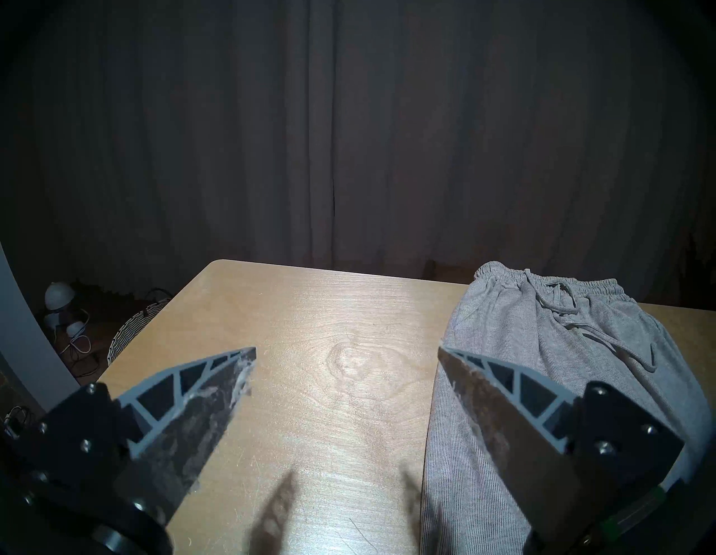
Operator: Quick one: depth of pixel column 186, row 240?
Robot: It's roughly 45.7 in from the lens.
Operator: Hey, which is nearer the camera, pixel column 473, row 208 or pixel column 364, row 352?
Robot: That's pixel column 364, row 352.
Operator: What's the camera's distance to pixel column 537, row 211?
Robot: I'd say 37.3 in.
